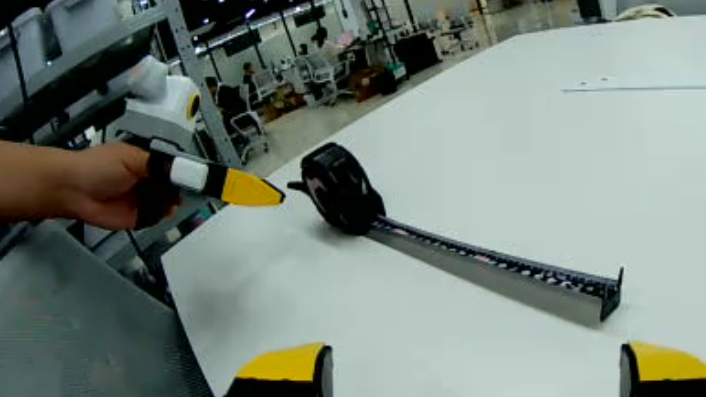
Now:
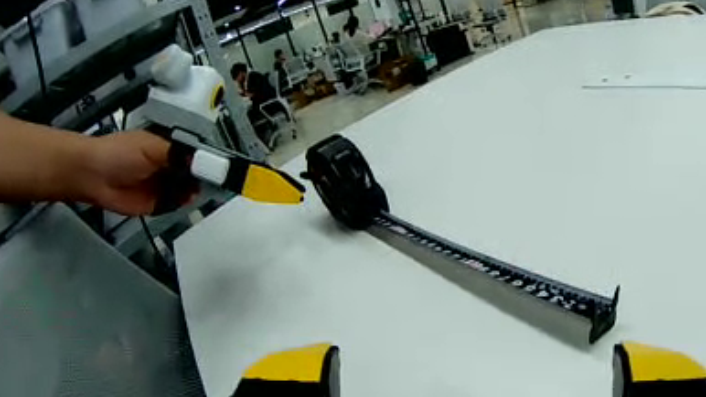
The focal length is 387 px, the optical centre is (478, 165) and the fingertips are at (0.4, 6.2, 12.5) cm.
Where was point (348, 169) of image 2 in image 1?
[346, 176]
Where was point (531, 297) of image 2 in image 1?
[539, 284]
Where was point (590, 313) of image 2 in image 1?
[599, 293]
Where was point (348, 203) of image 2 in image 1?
[345, 210]
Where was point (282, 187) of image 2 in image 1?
[263, 191]
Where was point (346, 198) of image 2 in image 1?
[343, 205]
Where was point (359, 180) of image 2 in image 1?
[356, 186]
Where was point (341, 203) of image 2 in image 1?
[338, 210]
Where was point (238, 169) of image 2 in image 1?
[217, 174]
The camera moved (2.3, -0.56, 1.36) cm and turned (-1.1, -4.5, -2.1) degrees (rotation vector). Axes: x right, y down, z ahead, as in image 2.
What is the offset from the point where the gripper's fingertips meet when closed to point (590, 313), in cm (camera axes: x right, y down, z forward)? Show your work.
In image 1: (599, 293)
Lens distortion: large, but it has little effect on this depth
Corrected for the turn = (599, 293) rotated by (1.1, 4.5, 2.1) degrees = (628, 293)
Shift in x = 628 - 590 = 38 px
Pixels from centre = 628 - 478 = 150 px
Depth = (focal length * move right - pixels from centre * move ahead) / shift = (387 * 2.3 - 150 * 1.36) / 38 = (890.1 - 204) / 38 = 686.1 / 38 = 18.1 cm
Right of the camera: about 5.7 cm
Down from the camera: about 7.5 cm
Offset = (right, down, depth) - fingertips = (5.7, 7.5, 18.1) - (0.4, 6.2, 12.5) = (5.3, 1.3, 5.6) cm
Would the fingertips close on that exact spot? no
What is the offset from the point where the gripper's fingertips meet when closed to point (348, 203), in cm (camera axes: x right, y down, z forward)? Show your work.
In image 1: (345, 210)
Lens distortion: small
Corrected for the turn = (345, 210) rotated by (1.1, 4.5, 2.1) degrees = (377, 197)
Shift in x = 377 - 348 = 29 px
Pixels from centre = 377 - 478 = -101 px
Depth = (focal length * move right - pixels from centre * move ahead) / shift = (387 * 2.3 - (-101) * 1.36) / 29 = (890.1 - (-137.36)) / 29 = 1027.46 / 29 = 35.4 cm
Right of the camera: about -12.4 cm
Down from the camera: about 3.6 cm
Offset = (right, down, depth) - fingertips = (-12.4, 3.6, 35.4) - (0.4, 6.2, 12.5) = (-12.8, -2.6, 22.9) cm
Would the fingertips close on that exact spot? no
